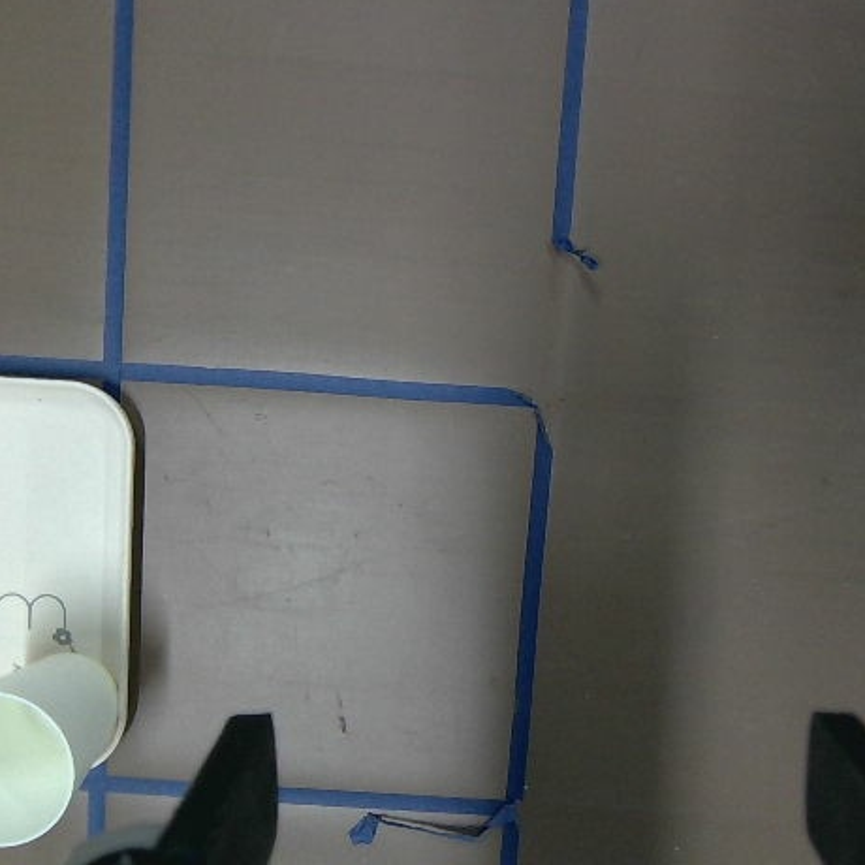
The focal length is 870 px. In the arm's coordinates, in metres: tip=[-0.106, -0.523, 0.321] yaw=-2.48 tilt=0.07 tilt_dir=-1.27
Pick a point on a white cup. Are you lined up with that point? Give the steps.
White cup: at (2, 756)
Going straight down, the gripper lands at: (495, 492)
Error right in the picture ≈ -0.264 m
Error up in the picture ≈ -0.130 m
Picture right, in the arm's axes = (cos(yaw), sin(yaw)) = (cos(-2.48), sin(-2.48)) = (-0.789, -0.614)
Picture up, in the arm's axes = (-sin(yaw), cos(yaw)) = (0.614, -0.789)
Move = error right * picture right + error up * picture up = -0.264 * (-0.789, -0.614) + (-0.130) * (0.614, -0.789) = (0.128, 0.265) m
Target = tip + move = (-0.106, -0.523) + (0.128, 0.265) = (0.022, -0.258) m
Distance to move = sqrt(0.128^2 + 0.265^2) = 0.294 m
Lined up (within 0.02 m)? 0.294 >= 0.02, so no
